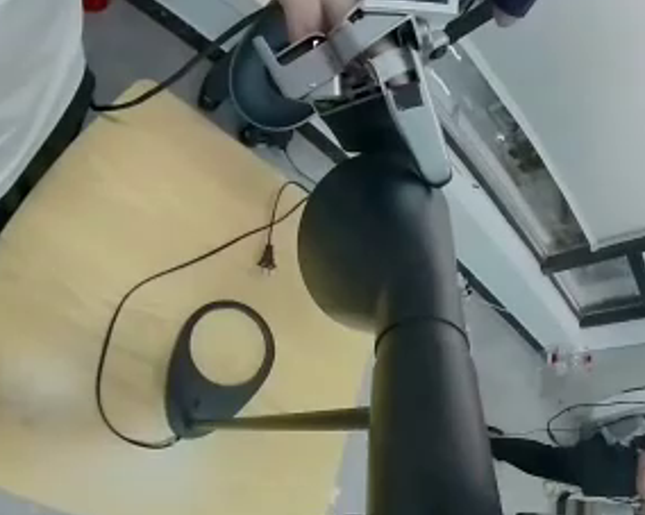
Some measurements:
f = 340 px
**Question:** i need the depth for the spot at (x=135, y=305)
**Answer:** 0.48 meters

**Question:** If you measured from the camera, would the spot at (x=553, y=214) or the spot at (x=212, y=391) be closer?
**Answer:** the spot at (x=212, y=391)

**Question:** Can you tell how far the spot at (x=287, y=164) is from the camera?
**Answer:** 1.75 meters

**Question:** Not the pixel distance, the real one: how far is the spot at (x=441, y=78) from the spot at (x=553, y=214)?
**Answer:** 1.11 meters

